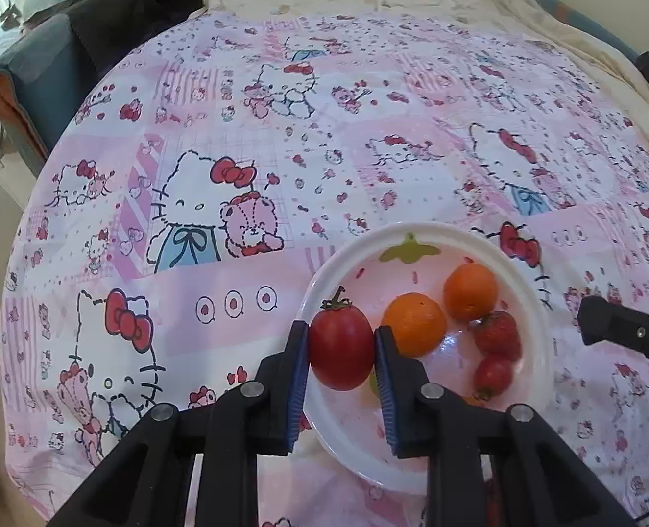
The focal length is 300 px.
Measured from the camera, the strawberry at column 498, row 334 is 188 mm away.
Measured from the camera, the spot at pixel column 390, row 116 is 314 mm away.
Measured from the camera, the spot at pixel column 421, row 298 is 187 mm away.
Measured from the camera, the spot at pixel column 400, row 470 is 151 mm away.
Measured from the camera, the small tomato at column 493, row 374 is 177 mm away.
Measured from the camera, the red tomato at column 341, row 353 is 111 mm away.
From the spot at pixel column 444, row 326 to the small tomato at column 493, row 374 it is 53 mm.
